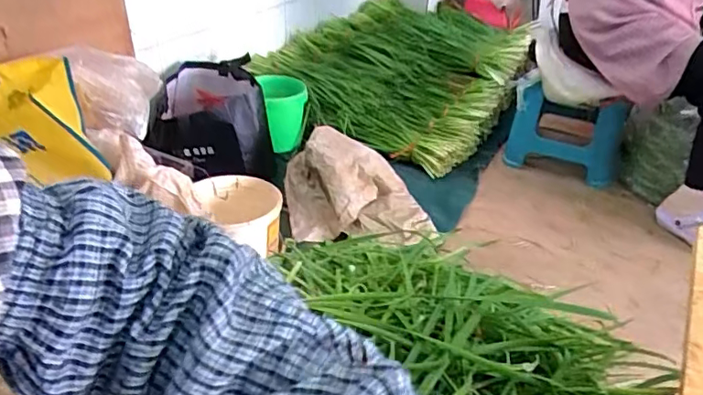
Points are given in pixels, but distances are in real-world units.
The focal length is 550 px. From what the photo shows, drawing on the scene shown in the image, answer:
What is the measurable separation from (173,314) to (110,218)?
0.183ft

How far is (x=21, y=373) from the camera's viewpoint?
0.256 metres

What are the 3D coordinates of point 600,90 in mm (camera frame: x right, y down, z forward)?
(585, -253, 1288)

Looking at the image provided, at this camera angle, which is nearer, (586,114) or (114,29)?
(114,29)

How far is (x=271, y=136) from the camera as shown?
146.5 cm

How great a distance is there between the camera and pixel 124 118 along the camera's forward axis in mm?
1099

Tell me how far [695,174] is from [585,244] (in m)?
0.301

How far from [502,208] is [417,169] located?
0.257 m

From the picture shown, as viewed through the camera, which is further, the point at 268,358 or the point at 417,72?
the point at 417,72

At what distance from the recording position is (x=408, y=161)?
149.3 centimetres

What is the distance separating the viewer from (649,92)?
1.287 meters

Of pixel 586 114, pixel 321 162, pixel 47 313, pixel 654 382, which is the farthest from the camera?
pixel 586 114

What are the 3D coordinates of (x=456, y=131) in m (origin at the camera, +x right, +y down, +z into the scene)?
(0.288, -0.183, 1.503)

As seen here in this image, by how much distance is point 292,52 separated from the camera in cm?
164.6

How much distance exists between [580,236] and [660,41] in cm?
46.7

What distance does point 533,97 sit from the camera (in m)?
1.395

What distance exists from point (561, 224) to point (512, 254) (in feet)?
0.530

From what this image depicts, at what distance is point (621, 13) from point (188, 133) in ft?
3.351

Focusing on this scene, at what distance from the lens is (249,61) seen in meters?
1.595

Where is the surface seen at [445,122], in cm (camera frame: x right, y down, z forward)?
(25.7, -20.7, 149.8)

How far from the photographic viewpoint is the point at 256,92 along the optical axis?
1385mm

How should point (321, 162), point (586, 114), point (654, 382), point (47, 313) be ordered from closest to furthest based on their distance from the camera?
point (47, 313), point (654, 382), point (321, 162), point (586, 114)

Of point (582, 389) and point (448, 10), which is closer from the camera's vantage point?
point (582, 389)
